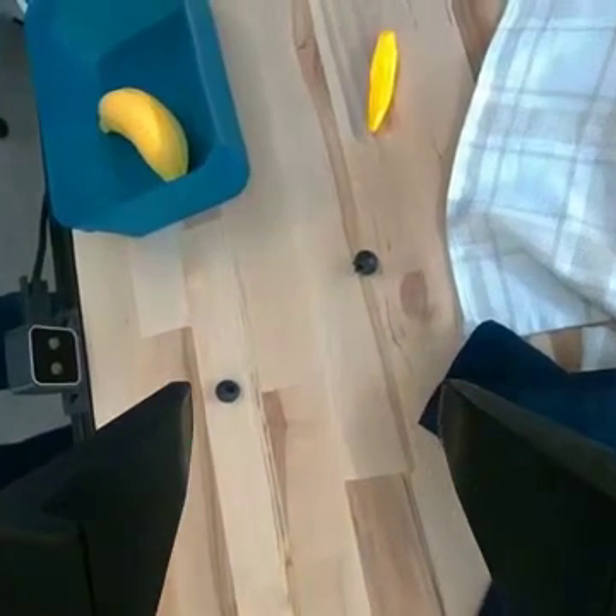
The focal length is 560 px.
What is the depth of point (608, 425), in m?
0.252
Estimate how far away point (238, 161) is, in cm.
36.0
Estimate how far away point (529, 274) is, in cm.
30.9
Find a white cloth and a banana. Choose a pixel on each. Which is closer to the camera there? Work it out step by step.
White cloth: pixel (615, 165), depth ≈ 29.8 cm
Banana: pixel (132, 112), depth ≈ 39.0 cm
Comparison: 29.8 < 39.0
Closer: white cloth
